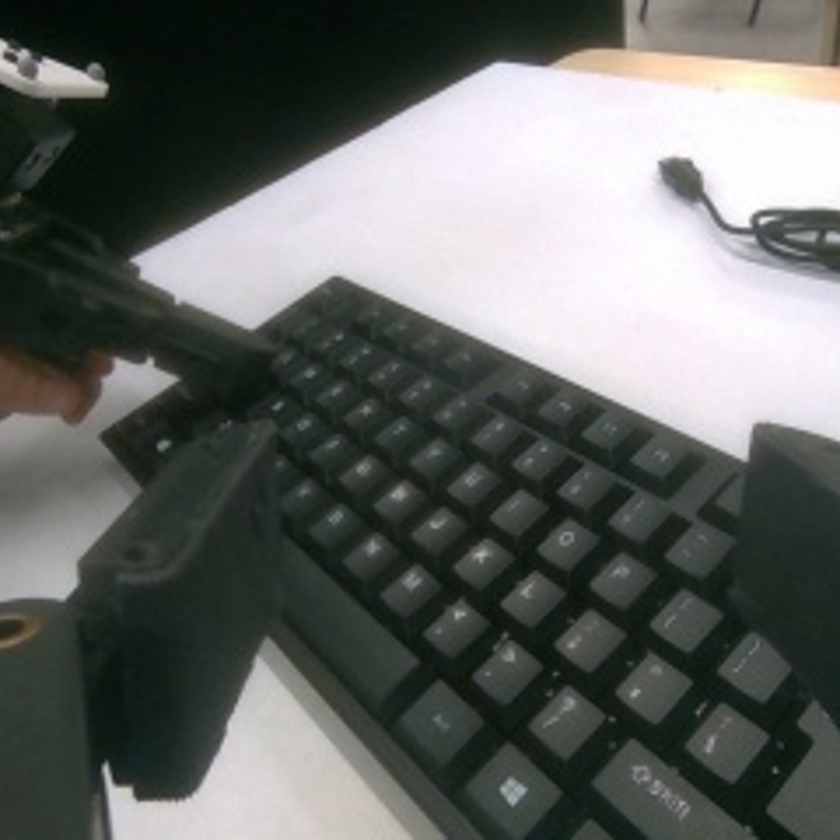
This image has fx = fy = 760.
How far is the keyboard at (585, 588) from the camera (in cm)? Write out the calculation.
Real size ≈ 12.5 cm
Edge pixels: (383, 762), (734, 461)
Size in the image = √((734 − 383)² + (762 − 461)²) = 462 px
Distance = focal length × real size / size in the image = 760 × 12.5 / 462 = 20.6 cm
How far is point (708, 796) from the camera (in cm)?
15.7
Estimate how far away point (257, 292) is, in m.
0.40
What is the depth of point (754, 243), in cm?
33.4
